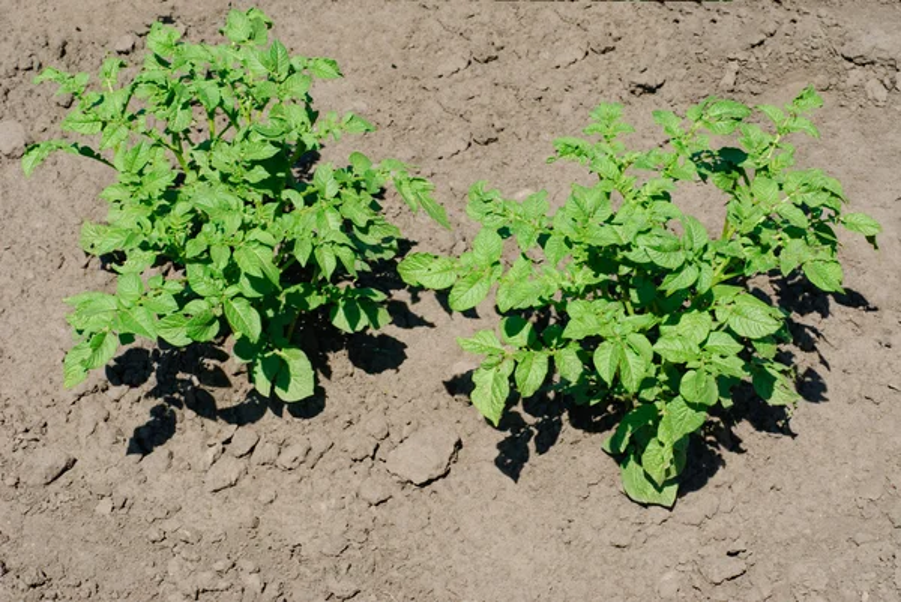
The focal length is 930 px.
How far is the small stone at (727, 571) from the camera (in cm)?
399.6
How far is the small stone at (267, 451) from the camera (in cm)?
420.3
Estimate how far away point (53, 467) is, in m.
4.141
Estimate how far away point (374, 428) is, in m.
4.258
